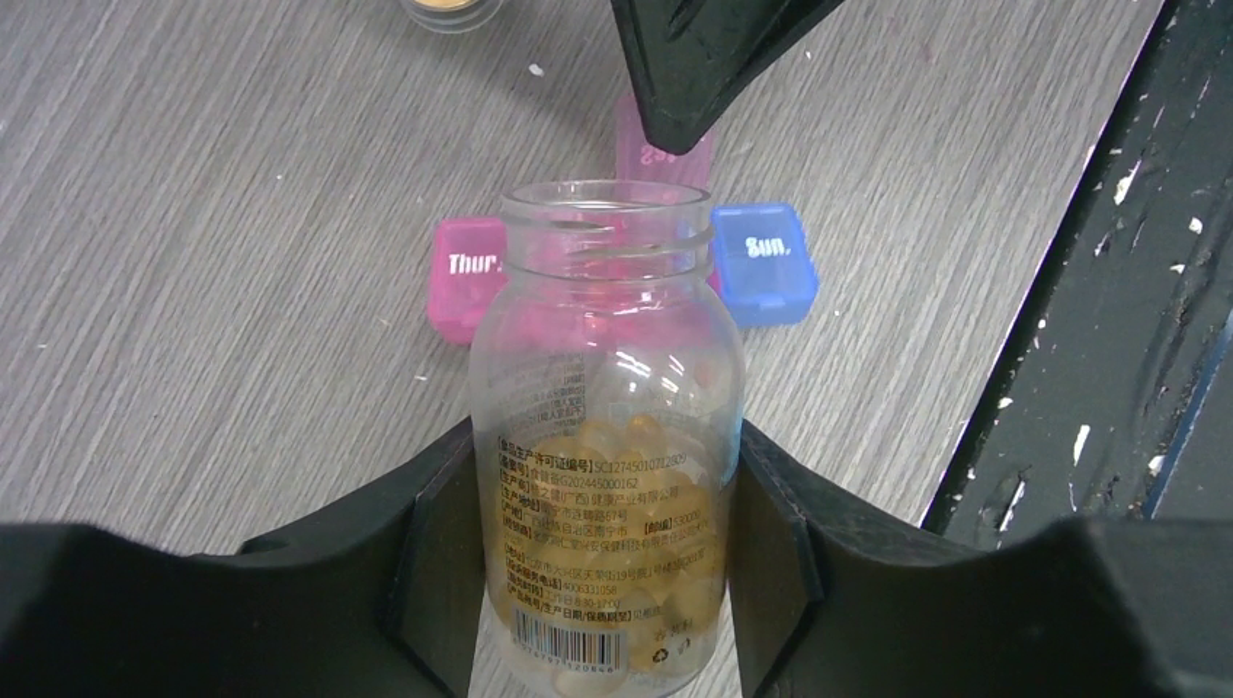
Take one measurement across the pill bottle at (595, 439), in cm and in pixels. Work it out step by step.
Actual span ≈ 4.5 cm
Endpoints: (476, 439), (737, 439)
Span in the image = 737 - 476 = 261 px
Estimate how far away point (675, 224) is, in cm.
9.4
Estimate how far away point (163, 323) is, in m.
0.211
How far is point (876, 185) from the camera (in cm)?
22.1
